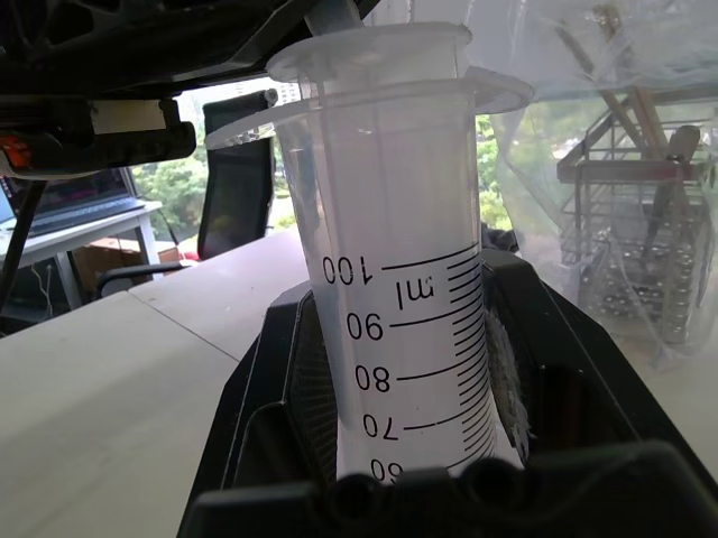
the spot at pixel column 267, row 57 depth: 3 in
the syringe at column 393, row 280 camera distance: 3 in
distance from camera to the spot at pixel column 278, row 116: 3 in
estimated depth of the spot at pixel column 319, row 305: 3 in
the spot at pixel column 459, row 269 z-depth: 3 in
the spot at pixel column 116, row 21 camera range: 3 in
